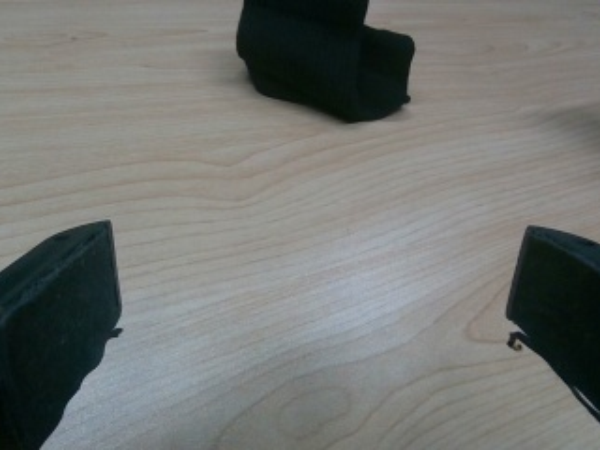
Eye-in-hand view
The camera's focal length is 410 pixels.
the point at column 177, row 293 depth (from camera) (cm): 14.5
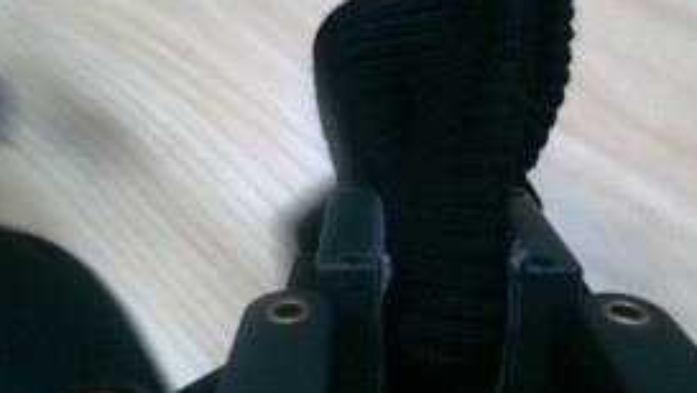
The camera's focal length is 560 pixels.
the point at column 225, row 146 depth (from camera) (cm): 21.1
